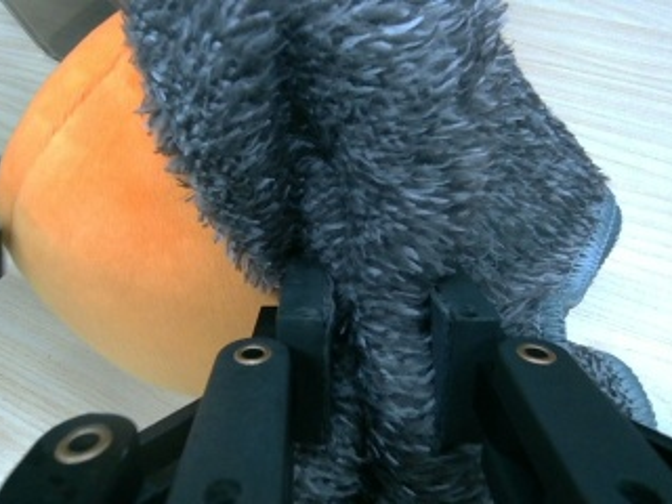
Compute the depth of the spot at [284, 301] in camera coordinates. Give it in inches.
3.0 in
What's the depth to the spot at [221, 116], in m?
0.074 m
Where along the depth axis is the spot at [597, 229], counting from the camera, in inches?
3.9 in
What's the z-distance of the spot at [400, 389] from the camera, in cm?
8.1 cm
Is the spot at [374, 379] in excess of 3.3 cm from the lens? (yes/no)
Yes
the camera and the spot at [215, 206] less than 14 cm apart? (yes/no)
Yes
